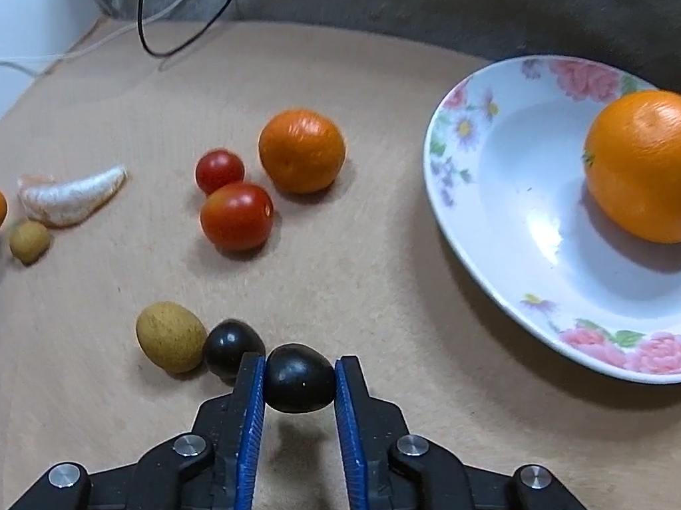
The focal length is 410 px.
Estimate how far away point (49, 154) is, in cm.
28.5
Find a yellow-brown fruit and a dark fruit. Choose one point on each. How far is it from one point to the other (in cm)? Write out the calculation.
Yellow-brown fruit: pixel (169, 337), depth ~ 14.9 cm
Dark fruit: pixel (299, 377), depth ~ 11.3 cm
Gap across the image ~ 4.9 cm
Depth gap = 14.9 - 11.3 = 3.6 cm
Distance = sqrt(gap across the image**2 + depth gap**2) = sqrt(4.9**2 + 3.6**2) = 6.1 cm
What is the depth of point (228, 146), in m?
0.232
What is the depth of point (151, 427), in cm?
15.3
